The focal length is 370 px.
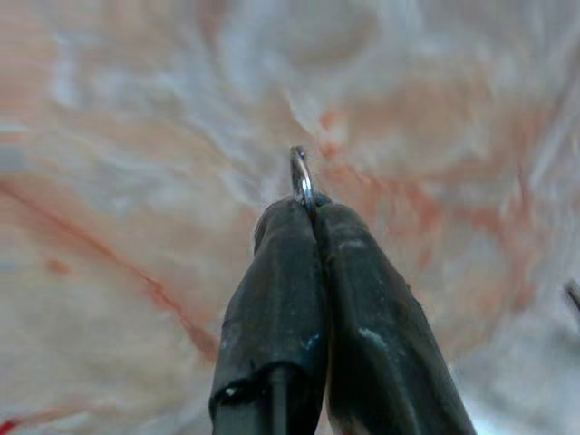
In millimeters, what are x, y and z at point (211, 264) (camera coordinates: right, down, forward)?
(-53, 33, 249)

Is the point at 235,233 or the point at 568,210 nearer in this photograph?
the point at 235,233

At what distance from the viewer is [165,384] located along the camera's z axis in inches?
11.53

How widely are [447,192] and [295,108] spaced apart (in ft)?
0.523

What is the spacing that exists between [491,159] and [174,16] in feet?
0.856

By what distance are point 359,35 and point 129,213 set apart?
6.49 inches

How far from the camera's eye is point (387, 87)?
22.9 cm

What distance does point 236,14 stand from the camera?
17.8 centimetres

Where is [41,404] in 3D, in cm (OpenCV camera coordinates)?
(-17.4, 13.2, 25.7)

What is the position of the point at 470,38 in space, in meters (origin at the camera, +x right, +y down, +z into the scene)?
(0.117, -0.114, 0.234)

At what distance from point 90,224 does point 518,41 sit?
0.301 meters

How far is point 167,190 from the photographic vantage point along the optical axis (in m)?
0.210

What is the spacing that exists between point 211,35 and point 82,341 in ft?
0.680

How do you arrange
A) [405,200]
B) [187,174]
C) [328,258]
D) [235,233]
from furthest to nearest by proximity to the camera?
[405,200] > [235,233] > [187,174] > [328,258]

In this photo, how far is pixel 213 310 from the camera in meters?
0.271

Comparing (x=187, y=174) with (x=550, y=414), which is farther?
(x=550, y=414)

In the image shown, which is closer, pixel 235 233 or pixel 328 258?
pixel 328 258

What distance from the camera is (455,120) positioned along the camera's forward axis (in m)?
0.264

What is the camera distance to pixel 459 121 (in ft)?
0.876

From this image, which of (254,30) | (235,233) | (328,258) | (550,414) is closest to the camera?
(328,258)

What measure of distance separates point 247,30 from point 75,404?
0.281 meters

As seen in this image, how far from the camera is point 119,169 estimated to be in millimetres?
195

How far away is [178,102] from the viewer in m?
0.188
